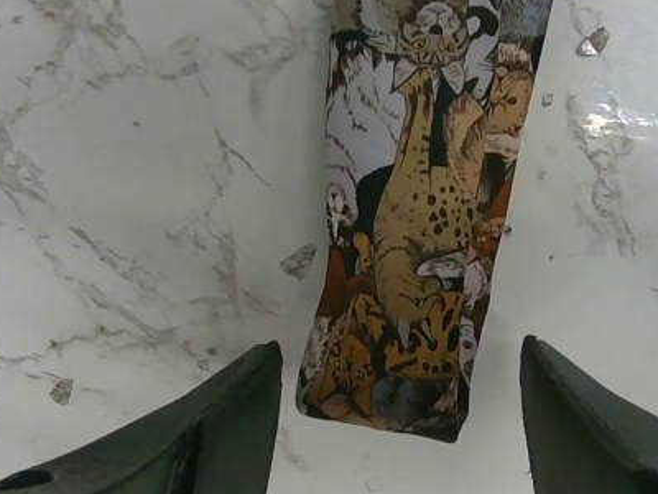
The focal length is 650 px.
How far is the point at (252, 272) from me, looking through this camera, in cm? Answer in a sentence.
The point at (252, 272) is at a depth of 16.5 centimeters.

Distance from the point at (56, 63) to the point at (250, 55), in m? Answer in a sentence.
Taking depth into account, the point at (250, 55) and the point at (56, 63) are 0.044 meters apart.

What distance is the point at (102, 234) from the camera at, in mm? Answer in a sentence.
The point at (102, 234) appears at a camera distance of 169 millimeters.

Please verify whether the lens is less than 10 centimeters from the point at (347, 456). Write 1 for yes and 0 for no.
0

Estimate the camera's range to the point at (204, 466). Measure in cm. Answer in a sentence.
The point at (204, 466) is at a depth of 9.3 centimeters.

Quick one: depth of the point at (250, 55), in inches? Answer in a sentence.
The point at (250, 55) lies at roughly 5.6 inches from the camera.

